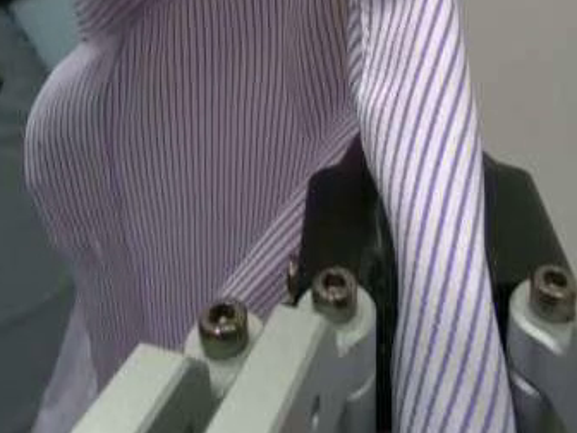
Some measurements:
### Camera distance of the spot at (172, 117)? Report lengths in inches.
Its depth is about 7.3 inches.

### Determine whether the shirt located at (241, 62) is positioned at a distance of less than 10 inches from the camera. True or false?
true

